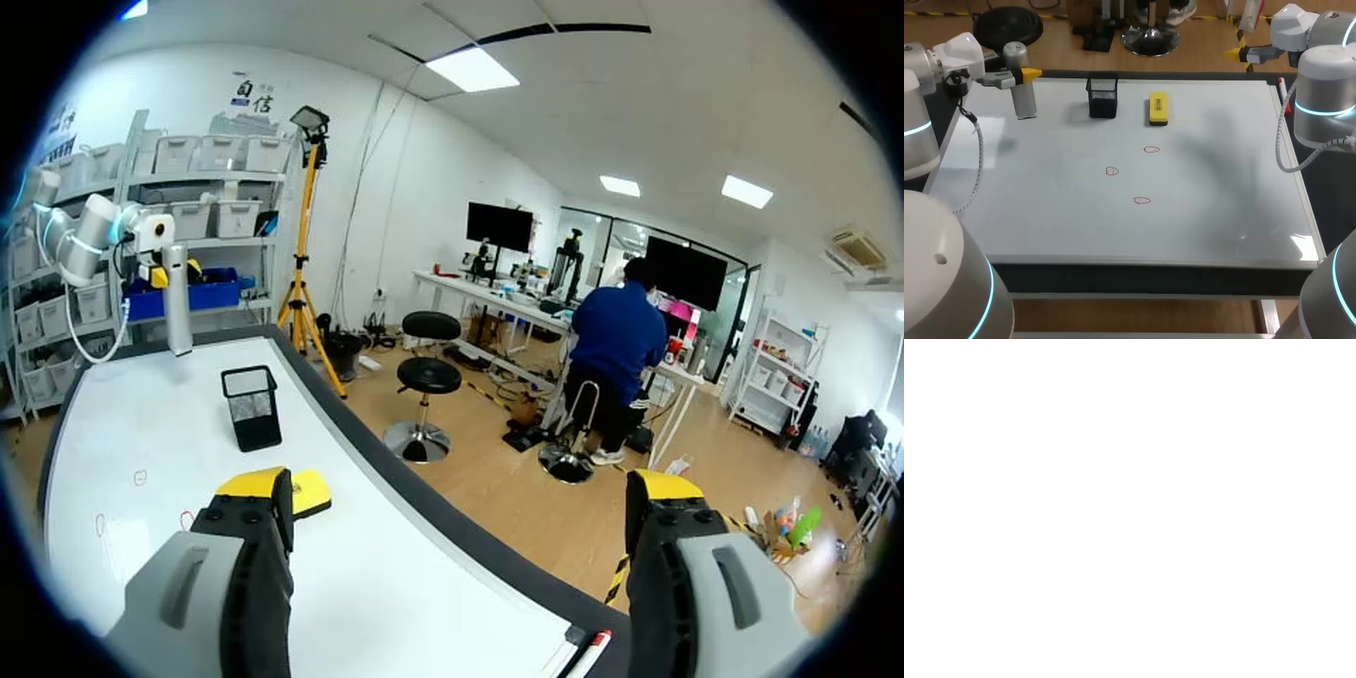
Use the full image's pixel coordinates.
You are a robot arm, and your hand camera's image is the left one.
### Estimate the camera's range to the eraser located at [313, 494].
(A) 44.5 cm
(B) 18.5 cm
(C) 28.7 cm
(C)

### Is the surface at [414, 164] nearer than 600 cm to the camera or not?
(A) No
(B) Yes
(B)

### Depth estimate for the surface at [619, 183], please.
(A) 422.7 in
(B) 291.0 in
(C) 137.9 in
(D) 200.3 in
(C)

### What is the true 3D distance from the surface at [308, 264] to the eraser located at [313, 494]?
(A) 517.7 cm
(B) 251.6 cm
(B)

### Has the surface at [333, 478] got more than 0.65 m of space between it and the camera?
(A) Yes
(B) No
(B)

